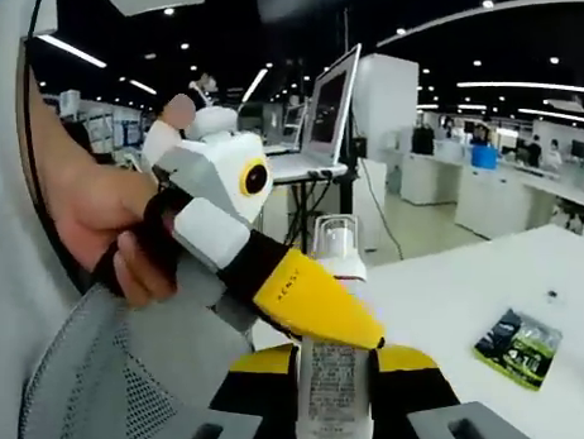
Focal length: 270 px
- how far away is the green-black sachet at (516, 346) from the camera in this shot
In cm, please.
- 23.8 cm
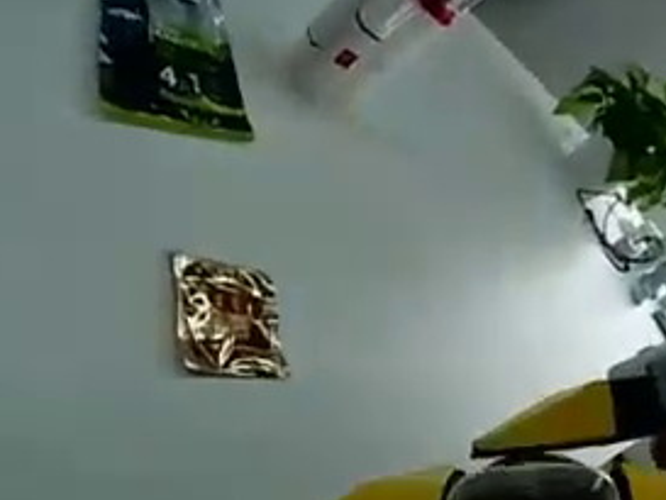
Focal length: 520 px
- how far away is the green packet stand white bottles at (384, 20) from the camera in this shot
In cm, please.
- 37.9 cm
